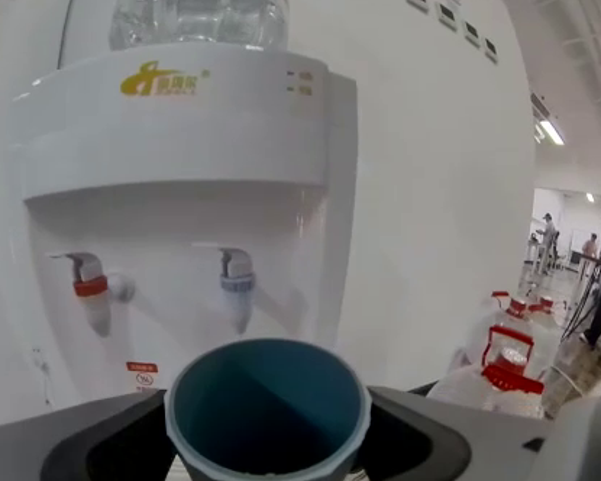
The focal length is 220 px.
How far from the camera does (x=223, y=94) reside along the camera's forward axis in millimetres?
138

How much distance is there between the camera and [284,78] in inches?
5.90

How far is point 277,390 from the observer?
0.086m

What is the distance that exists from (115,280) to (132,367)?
0.105m

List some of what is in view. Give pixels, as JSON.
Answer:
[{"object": "pale blue cup", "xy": [267, 436]}, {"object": "white water dispenser", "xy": [180, 155]}]

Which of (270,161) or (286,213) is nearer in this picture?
(270,161)

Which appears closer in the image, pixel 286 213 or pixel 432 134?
pixel 286 213

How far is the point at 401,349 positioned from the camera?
2.066 ft

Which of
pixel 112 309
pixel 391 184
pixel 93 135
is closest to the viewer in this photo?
pixel 93 135

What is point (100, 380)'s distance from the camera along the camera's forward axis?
0.501ft

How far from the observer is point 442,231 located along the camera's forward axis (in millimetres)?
616

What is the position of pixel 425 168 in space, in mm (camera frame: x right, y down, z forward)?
(336, -199, 566)

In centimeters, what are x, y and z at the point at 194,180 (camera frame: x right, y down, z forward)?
(-7.1, -4.4, 13.9)

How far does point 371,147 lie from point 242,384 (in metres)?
0.545

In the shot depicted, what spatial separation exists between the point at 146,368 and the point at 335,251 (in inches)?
9.16

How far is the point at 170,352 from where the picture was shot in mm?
181

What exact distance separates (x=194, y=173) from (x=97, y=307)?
12.6 centimetres

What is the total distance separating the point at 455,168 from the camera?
60.8 centimetres
